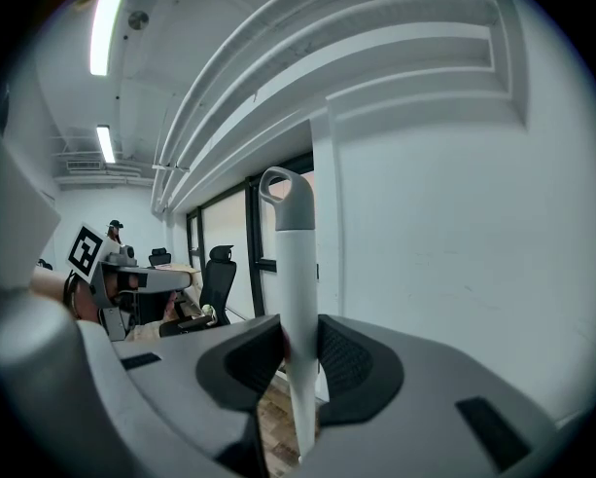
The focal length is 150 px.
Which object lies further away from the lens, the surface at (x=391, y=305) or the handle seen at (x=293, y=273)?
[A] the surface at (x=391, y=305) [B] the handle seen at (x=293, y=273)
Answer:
[A] the surface at (x=391, y=305)
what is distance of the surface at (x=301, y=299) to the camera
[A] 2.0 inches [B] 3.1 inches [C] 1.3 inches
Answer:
[B] 3.1 inches
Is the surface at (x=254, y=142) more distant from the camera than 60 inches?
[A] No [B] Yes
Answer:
[A] No
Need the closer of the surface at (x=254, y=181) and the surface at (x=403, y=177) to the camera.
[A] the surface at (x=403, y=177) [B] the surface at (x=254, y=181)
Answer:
[A] the surface at (x=403, y=177)
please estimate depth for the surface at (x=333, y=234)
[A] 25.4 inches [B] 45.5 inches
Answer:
[A] 25.4 inches
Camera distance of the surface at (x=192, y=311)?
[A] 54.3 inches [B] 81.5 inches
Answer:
[B] 81.5 inches
